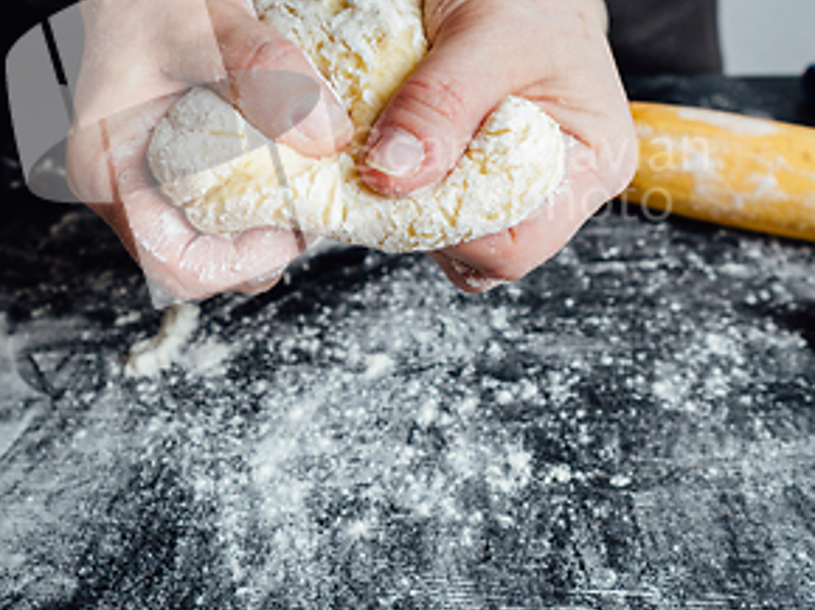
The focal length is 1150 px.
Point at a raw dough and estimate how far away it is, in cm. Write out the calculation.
Position in the image: (363, 80)
Opposite edges: (164, 119), (563, 150)
Span in the image = √((563 − 164)² + (150 − 119)²) = 400 px
Physical span ≈ 17.0 cm
Depth = focal length × physical span / span in the image = 1150 × 17.0 / 400 = 48.9 cm
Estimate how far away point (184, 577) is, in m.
0.485
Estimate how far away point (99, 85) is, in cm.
50.6
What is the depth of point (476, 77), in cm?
47.6
